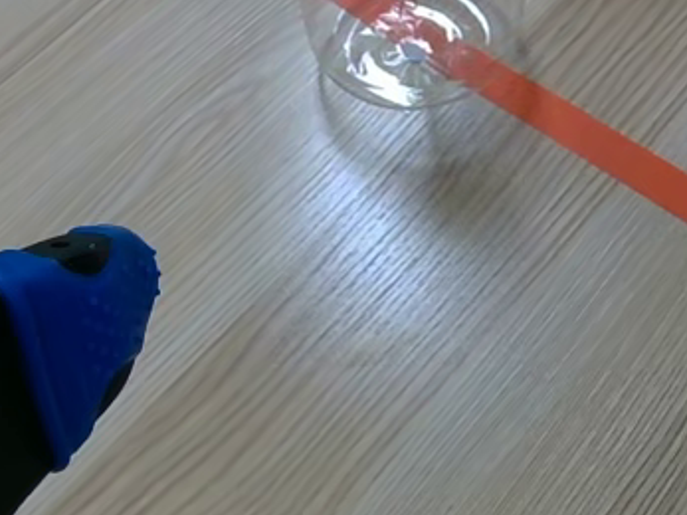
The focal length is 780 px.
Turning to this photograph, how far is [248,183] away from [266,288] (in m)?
0.050

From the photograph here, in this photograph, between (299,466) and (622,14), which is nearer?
(299,466)

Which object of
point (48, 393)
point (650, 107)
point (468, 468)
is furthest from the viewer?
point (650, 107)

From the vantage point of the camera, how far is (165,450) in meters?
0.287

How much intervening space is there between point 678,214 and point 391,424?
0.139 meters

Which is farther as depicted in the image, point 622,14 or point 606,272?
point 622,14

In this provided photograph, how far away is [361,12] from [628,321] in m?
0.152

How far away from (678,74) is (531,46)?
0.214ft

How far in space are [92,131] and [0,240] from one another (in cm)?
6.1

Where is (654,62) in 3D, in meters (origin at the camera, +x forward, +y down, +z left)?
(0.330, -0.086, -0.137)

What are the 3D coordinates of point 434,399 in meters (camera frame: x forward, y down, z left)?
(0.280, 0.051, -0.033)

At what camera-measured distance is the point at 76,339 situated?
96mm

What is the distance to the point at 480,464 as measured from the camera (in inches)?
10.55

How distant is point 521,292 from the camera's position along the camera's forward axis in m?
0.292

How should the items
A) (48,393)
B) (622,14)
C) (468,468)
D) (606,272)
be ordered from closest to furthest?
(48,393) < (468,468) < (606,272) < (622,14)

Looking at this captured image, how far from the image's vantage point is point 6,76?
0.380 meters

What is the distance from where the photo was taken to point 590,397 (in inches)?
10.70

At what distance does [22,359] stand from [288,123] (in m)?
0.263

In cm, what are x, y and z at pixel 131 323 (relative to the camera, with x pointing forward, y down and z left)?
(10.5, 0.9, 2.8)

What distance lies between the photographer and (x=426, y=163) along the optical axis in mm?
323

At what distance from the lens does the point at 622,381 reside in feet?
0.892

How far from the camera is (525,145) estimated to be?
320 mm
